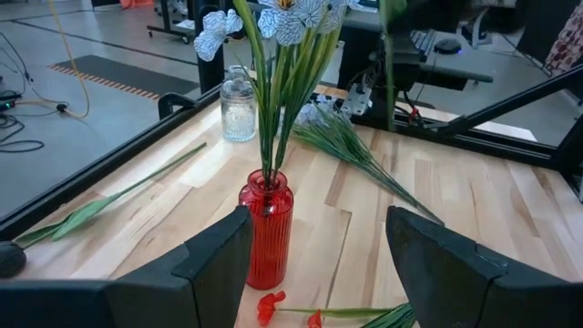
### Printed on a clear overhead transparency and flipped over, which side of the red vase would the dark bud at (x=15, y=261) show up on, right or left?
right

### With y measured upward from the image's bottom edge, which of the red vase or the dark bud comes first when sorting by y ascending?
the dark bud

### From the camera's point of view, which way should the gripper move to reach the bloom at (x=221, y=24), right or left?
left

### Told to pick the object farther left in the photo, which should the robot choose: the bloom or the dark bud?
the dark bud

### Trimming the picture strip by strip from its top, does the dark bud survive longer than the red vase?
yes

